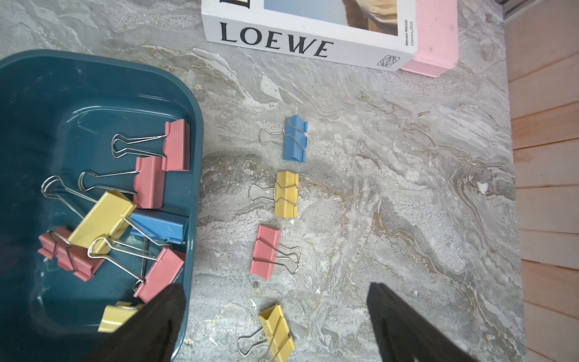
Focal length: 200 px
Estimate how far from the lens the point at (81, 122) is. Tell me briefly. The distance from the camera to the point at (81, 122) is 21.5 cm.
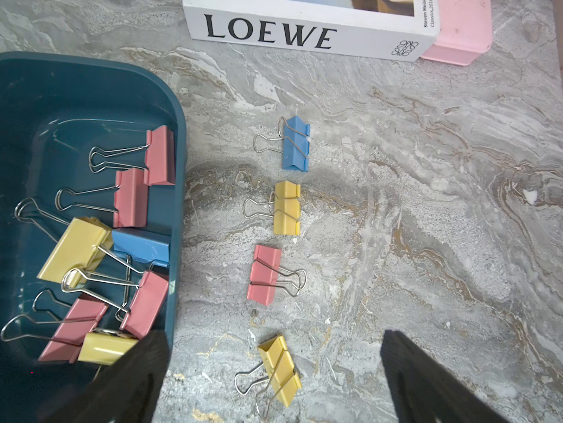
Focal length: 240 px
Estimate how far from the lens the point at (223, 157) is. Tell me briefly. The distance from the camera to the point at (223, 157) is 25.2 cm.
